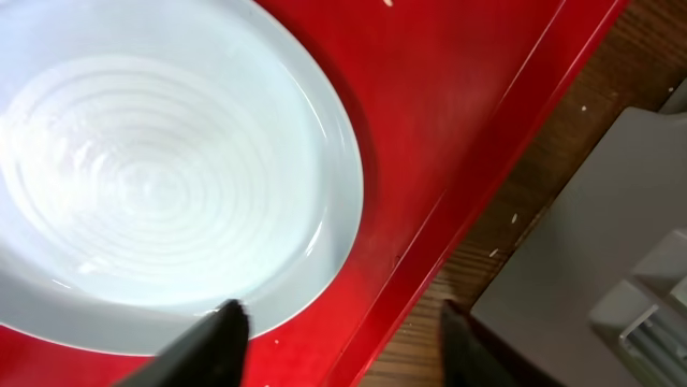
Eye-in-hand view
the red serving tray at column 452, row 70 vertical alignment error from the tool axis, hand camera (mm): 54 up
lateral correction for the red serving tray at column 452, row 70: right
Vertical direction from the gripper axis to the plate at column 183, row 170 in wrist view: up
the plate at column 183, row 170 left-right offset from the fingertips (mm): 72 to the left
